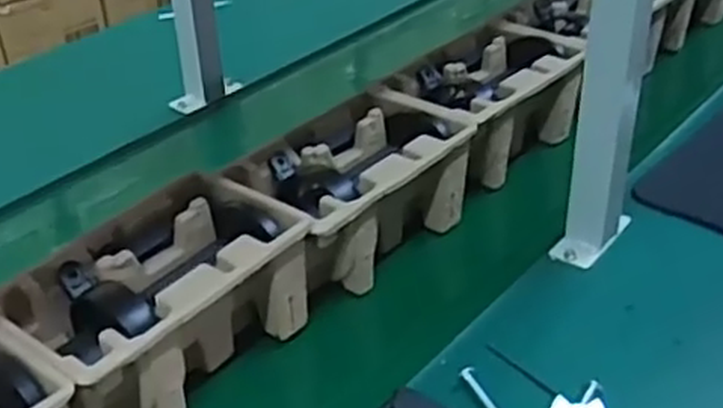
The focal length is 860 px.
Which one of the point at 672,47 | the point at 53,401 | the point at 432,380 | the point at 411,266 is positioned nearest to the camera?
the point at 53,401

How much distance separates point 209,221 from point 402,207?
7.73 inches

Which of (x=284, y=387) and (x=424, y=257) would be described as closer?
(x=284, y=387)

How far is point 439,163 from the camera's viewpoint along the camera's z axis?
2.614 feet

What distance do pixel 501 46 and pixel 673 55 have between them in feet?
1.203

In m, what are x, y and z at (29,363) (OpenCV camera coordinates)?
(-0.220, 0.105, 0.563)

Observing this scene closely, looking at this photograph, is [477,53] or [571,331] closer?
[571,331]

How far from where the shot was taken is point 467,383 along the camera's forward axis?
0.661 metres

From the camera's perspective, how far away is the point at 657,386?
2.208 ft

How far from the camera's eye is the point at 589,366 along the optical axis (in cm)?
67.7

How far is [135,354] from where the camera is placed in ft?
1.906

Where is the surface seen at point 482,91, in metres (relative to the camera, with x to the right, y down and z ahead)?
(0.128, -0.119, 0.917)

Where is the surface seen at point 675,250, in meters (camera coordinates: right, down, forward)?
(0.292, 0.043, 0.807)

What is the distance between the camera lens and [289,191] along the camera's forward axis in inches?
31.49

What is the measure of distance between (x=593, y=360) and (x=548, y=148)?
0.372 metres

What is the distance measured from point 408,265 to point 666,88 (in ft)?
2.013

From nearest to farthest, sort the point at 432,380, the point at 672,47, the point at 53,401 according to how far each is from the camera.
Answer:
the point at 53,401, the point at 432,380, the point at 672,47

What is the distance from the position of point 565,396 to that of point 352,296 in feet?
0.748

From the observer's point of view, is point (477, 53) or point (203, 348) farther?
point (477, 53)

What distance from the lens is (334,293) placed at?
78.3 cm

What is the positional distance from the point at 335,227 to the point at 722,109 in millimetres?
554

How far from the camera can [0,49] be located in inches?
72.06

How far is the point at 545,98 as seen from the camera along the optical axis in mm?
988
